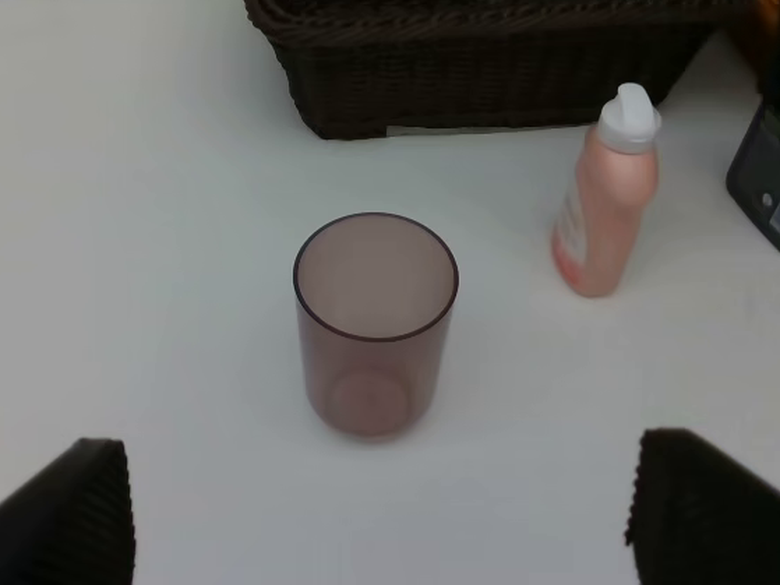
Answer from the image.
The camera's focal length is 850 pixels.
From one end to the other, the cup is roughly 11 cm.
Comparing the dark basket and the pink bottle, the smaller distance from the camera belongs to the pink bottle.
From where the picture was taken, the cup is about 41 cm away.
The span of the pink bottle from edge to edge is 4 cm.
